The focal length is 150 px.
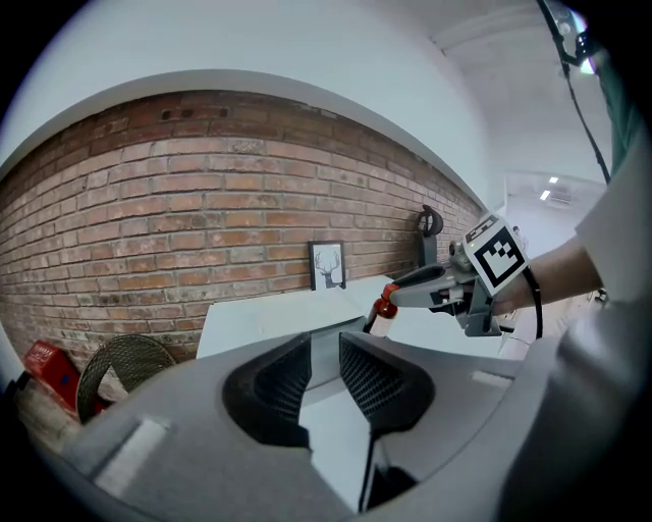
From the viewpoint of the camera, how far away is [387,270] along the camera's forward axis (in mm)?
838

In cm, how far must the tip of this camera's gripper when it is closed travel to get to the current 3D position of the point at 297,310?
26.3

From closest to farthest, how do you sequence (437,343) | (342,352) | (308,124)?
(342,352), (437,343), (308,124)

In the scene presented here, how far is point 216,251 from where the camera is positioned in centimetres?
42.7

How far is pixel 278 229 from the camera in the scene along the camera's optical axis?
1.662 feet

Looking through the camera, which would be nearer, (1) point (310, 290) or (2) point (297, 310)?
(2) point (297, 310)

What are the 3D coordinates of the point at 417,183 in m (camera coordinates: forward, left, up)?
(0.792, -0.547, 0.456)

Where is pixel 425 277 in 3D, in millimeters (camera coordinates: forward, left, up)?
(241, -174, -34)

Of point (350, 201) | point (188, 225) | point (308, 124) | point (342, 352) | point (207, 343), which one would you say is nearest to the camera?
point (342, 352)

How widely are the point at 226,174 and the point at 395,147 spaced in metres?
0.781

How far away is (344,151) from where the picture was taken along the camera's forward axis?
539 millimetres

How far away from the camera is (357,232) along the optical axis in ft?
2.189

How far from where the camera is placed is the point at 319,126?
0.466 meters

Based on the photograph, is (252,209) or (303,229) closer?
(252,209)

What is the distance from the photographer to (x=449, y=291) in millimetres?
168

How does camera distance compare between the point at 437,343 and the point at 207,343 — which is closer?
the point at 207,343

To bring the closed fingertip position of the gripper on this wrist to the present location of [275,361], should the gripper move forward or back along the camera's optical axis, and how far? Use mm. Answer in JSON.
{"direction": "back", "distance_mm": 46}

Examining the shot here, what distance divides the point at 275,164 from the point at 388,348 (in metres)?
0.552

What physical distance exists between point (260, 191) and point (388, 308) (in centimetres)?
48.1

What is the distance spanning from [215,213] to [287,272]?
0.316m

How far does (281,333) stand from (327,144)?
627 millimetres

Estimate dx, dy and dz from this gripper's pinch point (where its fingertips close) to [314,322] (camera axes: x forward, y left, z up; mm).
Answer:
(207, 34, -85)

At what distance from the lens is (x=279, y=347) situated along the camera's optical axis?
77 millimetres

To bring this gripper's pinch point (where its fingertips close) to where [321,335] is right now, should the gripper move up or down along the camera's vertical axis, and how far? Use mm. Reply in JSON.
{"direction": "down", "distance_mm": 133}

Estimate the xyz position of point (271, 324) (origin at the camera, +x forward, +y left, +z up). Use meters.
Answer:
(0.295, 0.114, -0.138)

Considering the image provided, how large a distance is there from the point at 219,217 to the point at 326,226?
375 millimetres

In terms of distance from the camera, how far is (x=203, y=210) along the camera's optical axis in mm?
379
